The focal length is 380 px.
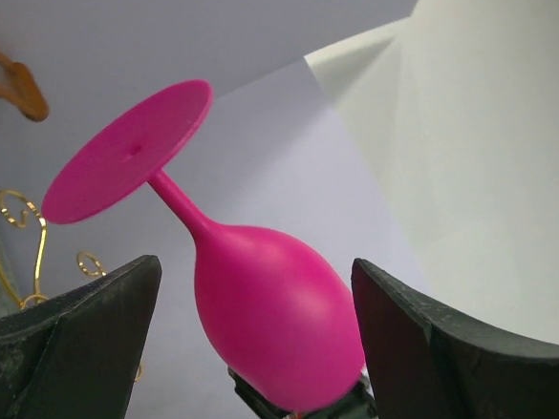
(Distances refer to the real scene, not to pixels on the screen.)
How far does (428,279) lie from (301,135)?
0.50m

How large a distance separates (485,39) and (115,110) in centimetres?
104.2

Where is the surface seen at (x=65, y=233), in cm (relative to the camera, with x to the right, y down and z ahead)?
(-52.6, 5.8, 89.8)

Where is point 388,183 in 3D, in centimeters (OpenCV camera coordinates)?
(29.1, -6.9, 101.1)

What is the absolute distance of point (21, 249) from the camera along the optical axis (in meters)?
0.88

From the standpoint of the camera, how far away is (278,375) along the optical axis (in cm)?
18.4

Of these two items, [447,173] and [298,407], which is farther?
[447,173]

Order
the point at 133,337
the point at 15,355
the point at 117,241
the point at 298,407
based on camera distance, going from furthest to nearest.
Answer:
the point at 117,241 > the point at 298,407 > the point at 133,337 > the point at 15,355

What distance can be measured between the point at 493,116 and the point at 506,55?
0.644 ft

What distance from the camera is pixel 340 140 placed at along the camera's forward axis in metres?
0.98

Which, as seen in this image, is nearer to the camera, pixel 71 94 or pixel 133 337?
pixel 133 337

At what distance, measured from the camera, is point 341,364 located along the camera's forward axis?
0.616 ft

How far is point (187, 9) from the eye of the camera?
27.46 inches

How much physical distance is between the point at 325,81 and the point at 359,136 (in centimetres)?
18.6

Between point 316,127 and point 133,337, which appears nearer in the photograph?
point 133,337

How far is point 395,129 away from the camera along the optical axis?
3.415 feet

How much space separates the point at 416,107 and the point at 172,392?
962mm

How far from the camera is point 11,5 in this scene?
541 mm

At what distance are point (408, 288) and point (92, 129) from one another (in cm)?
91.2

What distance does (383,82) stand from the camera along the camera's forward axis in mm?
1066

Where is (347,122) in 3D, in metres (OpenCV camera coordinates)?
(0.186, -0.239, 1.039)

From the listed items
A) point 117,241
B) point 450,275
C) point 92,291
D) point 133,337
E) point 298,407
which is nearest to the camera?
point 92,291

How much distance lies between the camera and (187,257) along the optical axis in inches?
35.05
